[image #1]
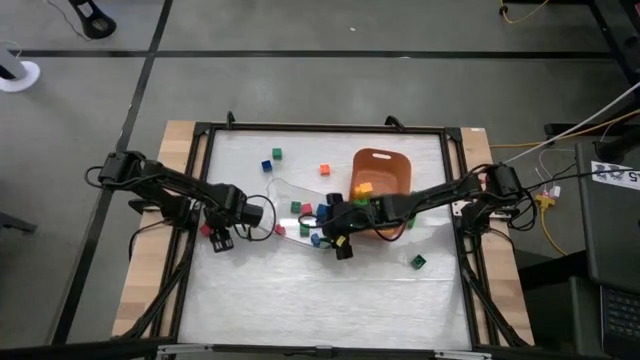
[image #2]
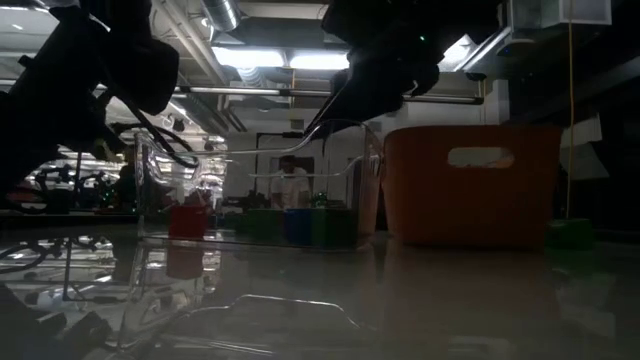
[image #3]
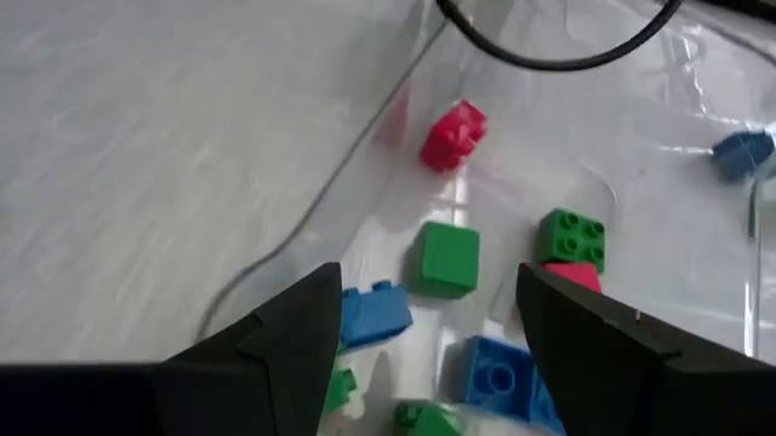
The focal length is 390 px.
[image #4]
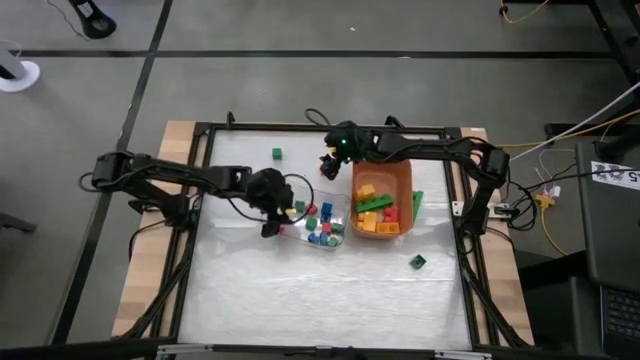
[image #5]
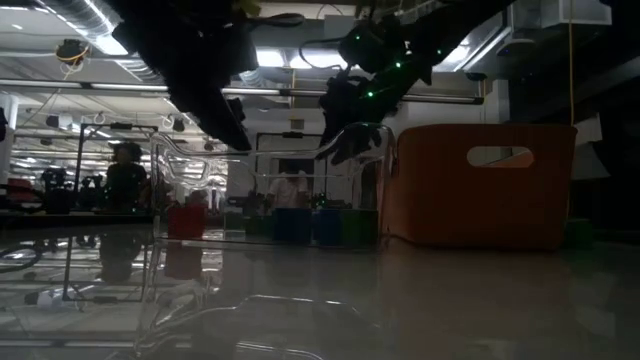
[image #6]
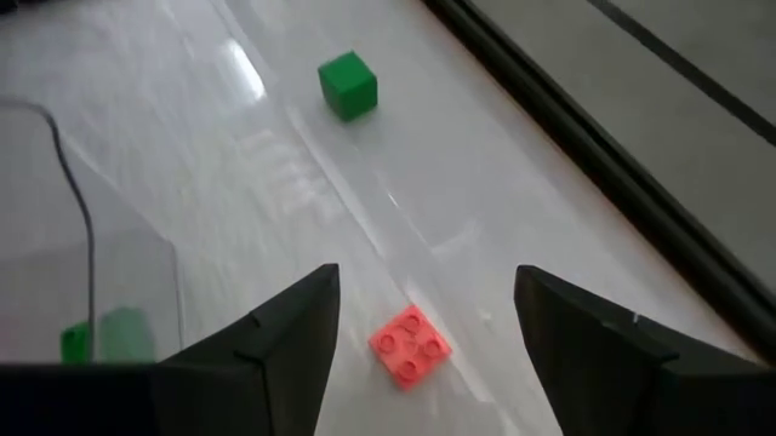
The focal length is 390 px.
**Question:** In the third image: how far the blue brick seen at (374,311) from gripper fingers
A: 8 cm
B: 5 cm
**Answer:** A

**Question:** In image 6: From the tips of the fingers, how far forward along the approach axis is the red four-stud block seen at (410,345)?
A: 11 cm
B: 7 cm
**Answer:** B

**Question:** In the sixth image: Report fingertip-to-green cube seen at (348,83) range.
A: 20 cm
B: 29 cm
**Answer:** A

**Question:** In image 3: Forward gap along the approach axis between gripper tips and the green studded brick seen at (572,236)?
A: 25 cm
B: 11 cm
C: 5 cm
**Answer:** B

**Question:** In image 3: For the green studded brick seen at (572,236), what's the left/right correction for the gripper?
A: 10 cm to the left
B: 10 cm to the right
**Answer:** B

